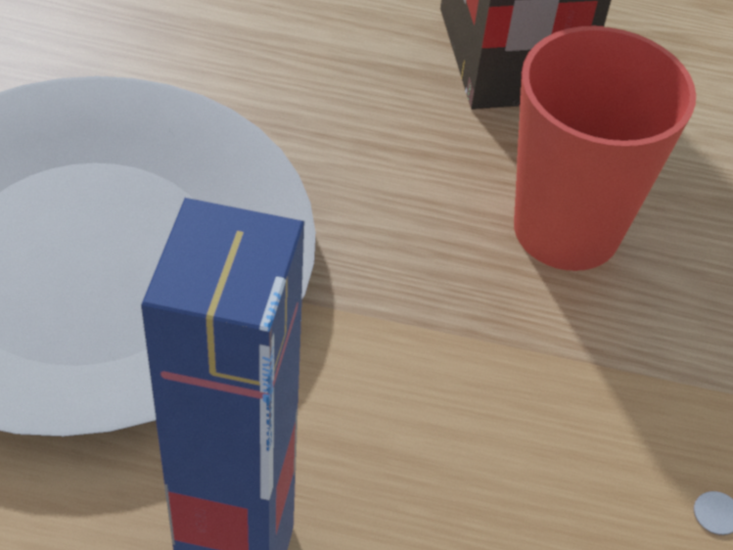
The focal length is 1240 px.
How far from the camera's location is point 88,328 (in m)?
0.582

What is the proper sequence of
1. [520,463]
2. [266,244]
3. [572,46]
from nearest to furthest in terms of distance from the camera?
[266,244] < [520,463] < [572,46]

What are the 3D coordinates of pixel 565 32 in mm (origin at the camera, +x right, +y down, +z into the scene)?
(94, -115, 587)

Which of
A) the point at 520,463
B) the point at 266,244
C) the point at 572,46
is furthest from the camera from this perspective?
the point at 572,46

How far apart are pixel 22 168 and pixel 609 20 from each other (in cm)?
36.0

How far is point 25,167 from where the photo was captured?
25.24 inches

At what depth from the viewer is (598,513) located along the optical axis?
54.2 cm

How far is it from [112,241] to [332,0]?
0.744 feet

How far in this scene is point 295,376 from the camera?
0.427 m

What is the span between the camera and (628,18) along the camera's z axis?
0.757 meters

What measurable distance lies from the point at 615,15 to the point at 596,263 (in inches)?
8.05

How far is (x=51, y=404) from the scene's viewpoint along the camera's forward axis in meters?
0.542

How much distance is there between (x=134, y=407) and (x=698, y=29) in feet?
1.394

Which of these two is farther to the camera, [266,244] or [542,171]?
[542,171]

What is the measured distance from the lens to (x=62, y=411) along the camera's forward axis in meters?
0.538

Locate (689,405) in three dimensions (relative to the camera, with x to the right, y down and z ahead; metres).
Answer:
(0.151, 0.061, 0.581)

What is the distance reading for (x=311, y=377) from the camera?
22.74 inches

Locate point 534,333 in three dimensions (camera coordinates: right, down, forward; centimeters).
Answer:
(8.2, 2.8, 60.2)

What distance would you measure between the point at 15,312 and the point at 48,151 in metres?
0.103

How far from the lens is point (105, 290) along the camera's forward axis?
0.597m

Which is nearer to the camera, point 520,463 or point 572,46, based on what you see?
point 520,463

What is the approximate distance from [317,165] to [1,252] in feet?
0.557
